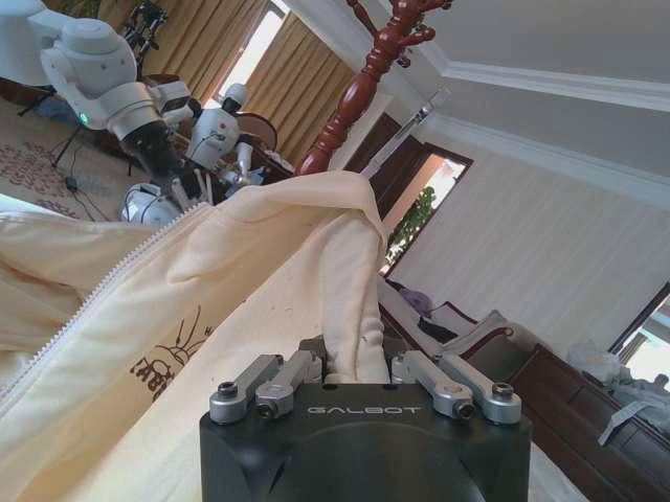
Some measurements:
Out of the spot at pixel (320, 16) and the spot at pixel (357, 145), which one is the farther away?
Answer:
The spot at pixel (357, 145)
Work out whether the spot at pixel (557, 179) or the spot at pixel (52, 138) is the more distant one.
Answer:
The spot at pixel (557, 179)
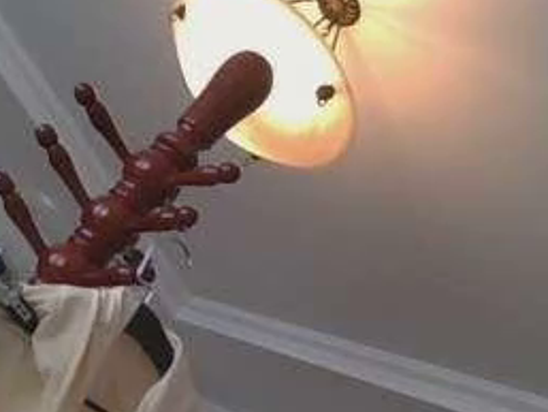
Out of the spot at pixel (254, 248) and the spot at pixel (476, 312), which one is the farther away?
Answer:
The spot at pixel (254, 248)
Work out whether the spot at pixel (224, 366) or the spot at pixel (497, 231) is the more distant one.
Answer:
The spot at pixel (224, 366)
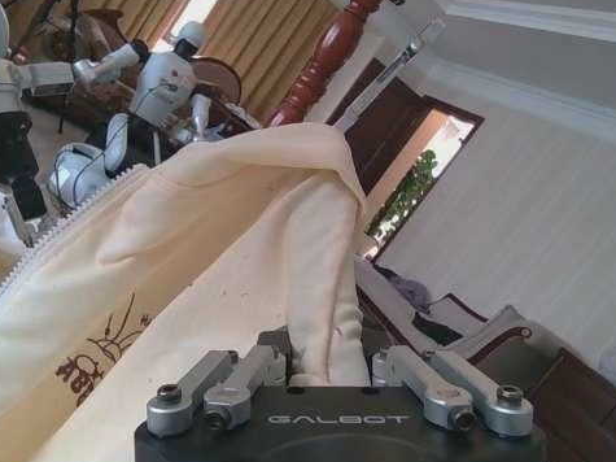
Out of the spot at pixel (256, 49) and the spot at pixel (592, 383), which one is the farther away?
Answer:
The spot at pixel (256, 49)
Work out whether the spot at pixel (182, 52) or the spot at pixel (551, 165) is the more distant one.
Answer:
The spot at pixel (551, 165)
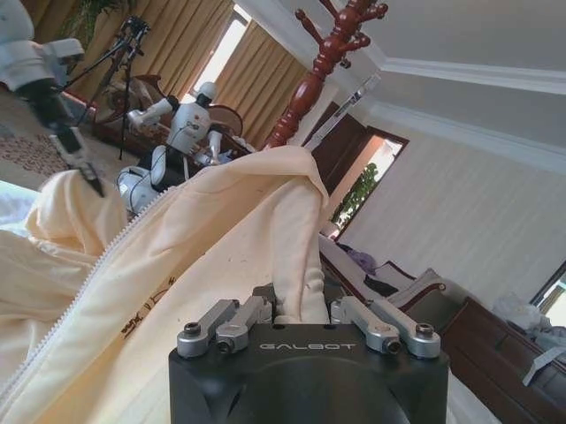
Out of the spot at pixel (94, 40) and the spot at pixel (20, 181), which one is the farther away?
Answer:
The spot at pixel (94, 40)
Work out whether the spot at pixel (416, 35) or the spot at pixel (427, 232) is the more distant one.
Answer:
The spot at pixel (427, 232)
